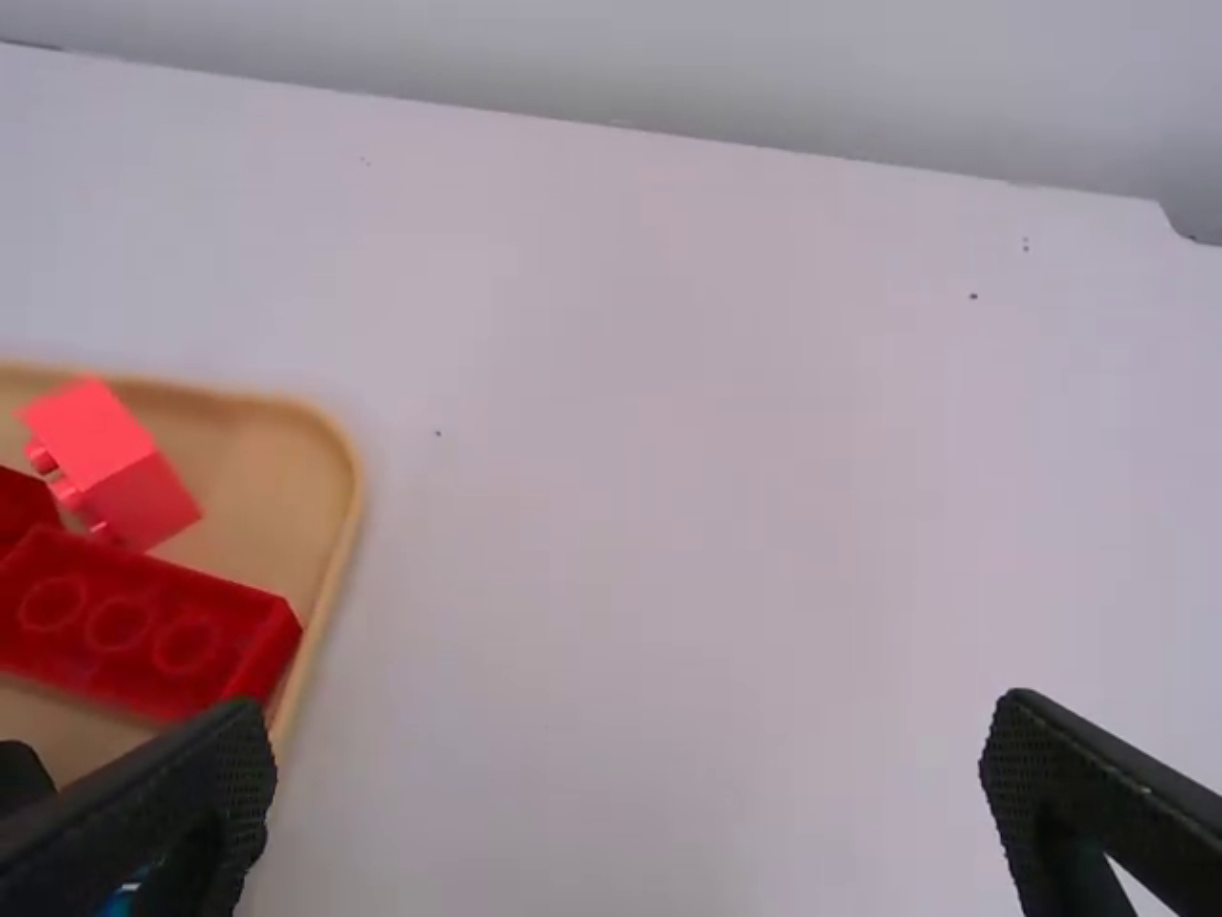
Query: From the image, estimate how long the pink-red block really is.
A: 1.8 in
B: 3.7 in
Result: A: 1.8 in
